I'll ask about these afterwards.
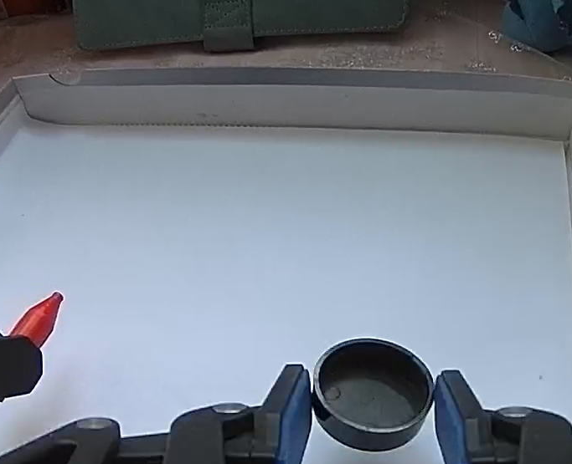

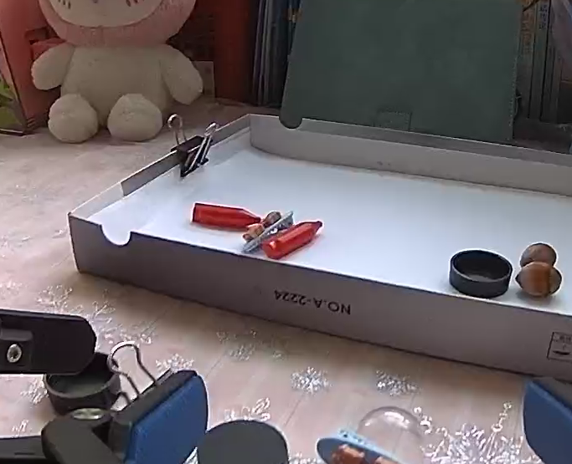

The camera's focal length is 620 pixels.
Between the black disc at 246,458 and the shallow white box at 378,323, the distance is 92 mm.
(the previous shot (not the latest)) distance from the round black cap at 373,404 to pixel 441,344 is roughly 66 mm
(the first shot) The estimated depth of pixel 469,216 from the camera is 245 mm.
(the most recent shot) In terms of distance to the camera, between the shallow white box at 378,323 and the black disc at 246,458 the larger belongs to the shallow white box.
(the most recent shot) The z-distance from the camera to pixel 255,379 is 264 mm.
